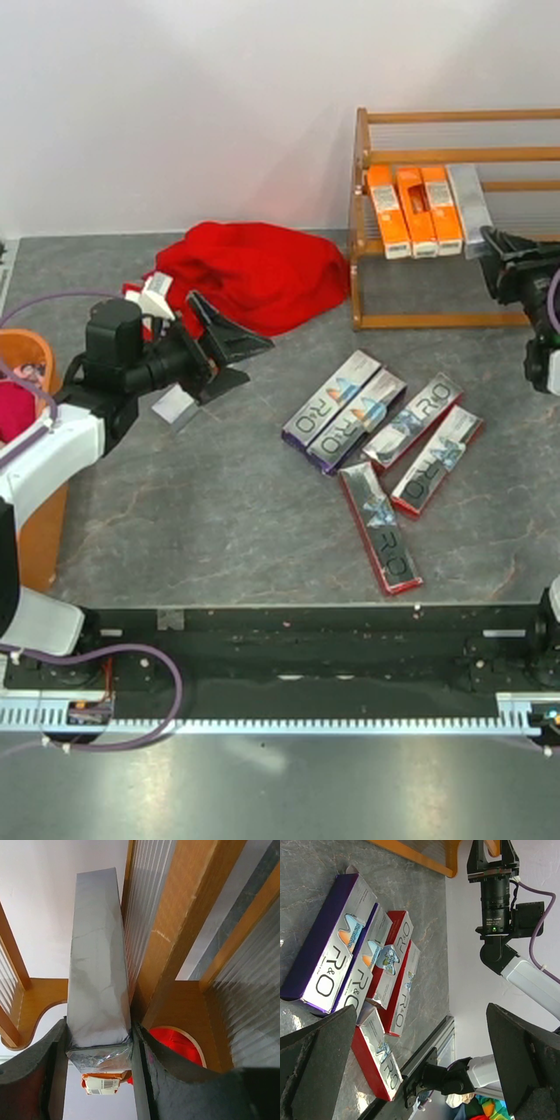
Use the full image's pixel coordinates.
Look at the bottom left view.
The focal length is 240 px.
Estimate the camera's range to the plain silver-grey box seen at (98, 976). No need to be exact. approximately 148 millimetres
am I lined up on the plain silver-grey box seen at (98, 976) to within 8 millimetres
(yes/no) no
